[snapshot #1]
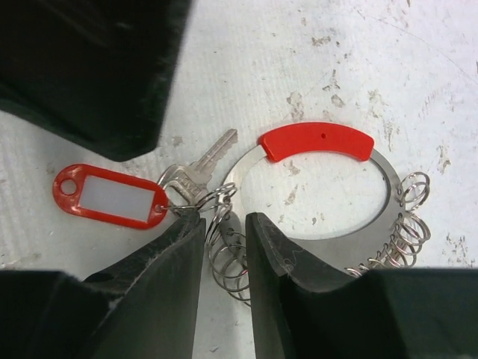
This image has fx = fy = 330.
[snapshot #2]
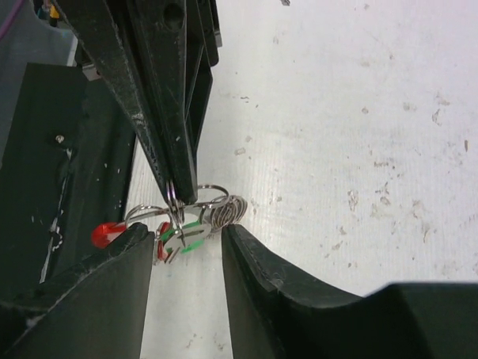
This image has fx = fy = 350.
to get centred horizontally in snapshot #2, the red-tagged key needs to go right.
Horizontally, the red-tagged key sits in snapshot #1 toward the left.
